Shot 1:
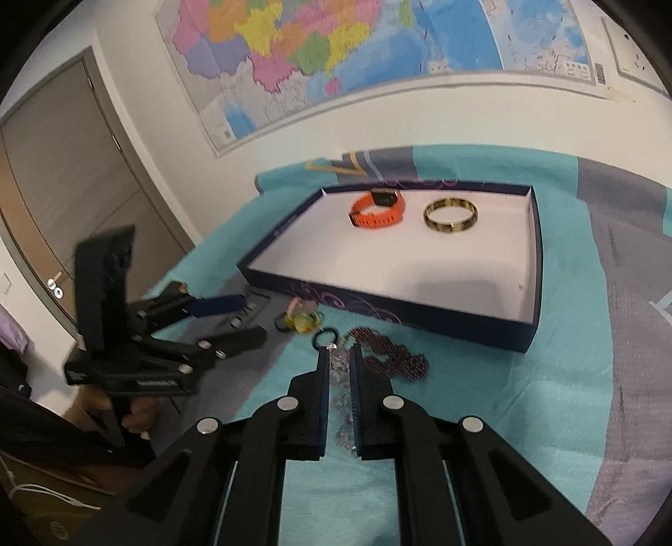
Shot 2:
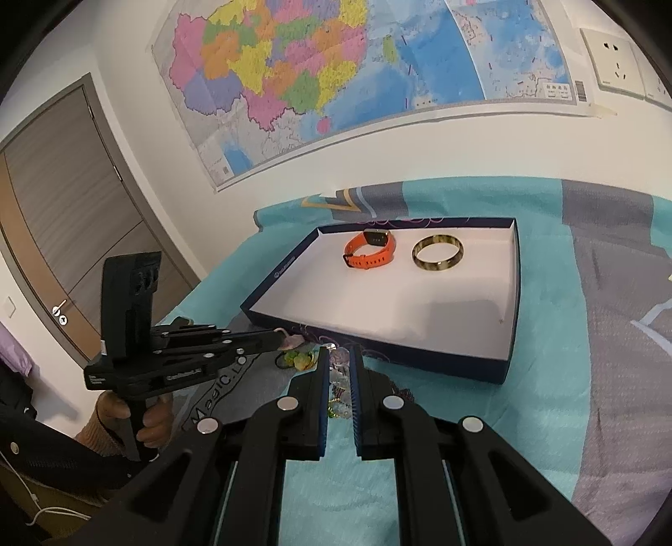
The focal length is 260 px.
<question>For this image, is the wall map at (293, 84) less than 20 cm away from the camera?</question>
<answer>no</answer>
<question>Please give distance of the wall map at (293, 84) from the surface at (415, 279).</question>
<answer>40.2 cm</answer>
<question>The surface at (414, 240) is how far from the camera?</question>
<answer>31.8 cm</answer>
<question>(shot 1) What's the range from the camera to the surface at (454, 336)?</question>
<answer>16.0 cm</answer>
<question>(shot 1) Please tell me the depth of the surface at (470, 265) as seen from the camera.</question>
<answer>20.0 cm</answer>
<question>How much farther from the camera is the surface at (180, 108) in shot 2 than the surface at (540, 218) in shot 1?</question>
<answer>32.7 cm</answer>
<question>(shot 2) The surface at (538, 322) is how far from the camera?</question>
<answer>16.6 cm</answer>
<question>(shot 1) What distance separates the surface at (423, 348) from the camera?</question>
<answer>16.7 cm</answer>
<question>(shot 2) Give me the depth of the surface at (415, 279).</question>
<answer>26.8 cm</answer>
